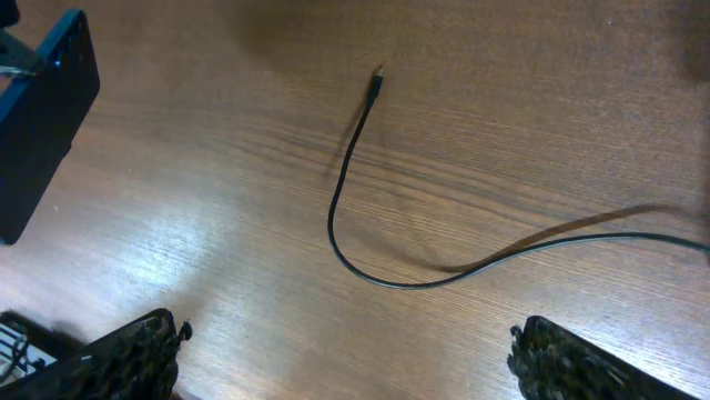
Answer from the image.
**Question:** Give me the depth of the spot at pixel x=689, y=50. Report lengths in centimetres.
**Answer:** The camera is separated from the spot at pixel x=689, y=50 by 23 centimetres.

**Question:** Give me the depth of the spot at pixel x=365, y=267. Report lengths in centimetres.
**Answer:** The camera is separated from the spot at pixel x=365, y=267 by 33 centimetres.

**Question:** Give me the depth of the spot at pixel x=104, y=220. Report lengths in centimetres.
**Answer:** The camera is separated from the spot at pixel x=104, y=220 by 45 centimetres.

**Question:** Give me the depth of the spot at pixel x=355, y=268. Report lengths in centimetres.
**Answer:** The camera is separated from the spot at pixel x=355, y=268 by 31 centimetres.

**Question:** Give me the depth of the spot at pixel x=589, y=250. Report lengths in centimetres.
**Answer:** The camera is separated from the spot at pixel x=589, y=250 by 26 centimetres.

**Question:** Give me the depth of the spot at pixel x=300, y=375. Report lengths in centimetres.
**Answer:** The camera is separated from the spot at pixel x=300, y=375 by 37 centimetres.

